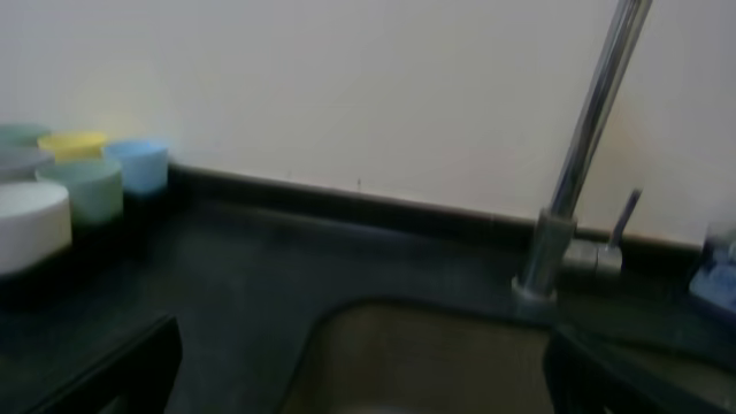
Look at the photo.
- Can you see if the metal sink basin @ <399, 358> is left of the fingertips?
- No.
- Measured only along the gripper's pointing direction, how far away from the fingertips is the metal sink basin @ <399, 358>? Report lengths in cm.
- 14.9 centimeters.
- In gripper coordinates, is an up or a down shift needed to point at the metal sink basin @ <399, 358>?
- Down.
